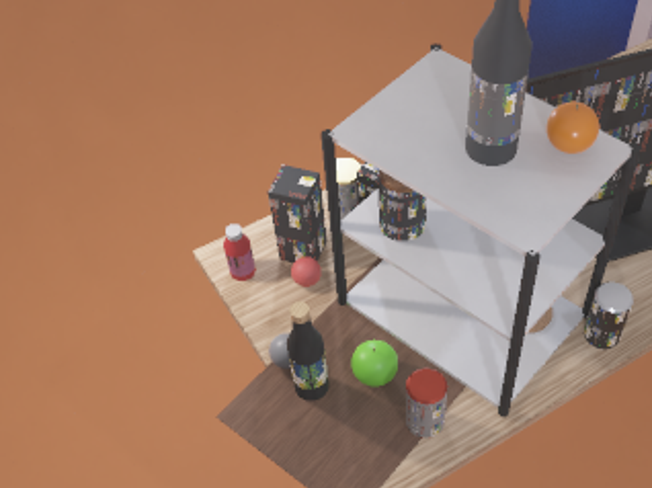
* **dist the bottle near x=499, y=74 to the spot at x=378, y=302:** 61 cm
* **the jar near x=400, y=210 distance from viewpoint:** 137 cm
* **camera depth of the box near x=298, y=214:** 158 cm
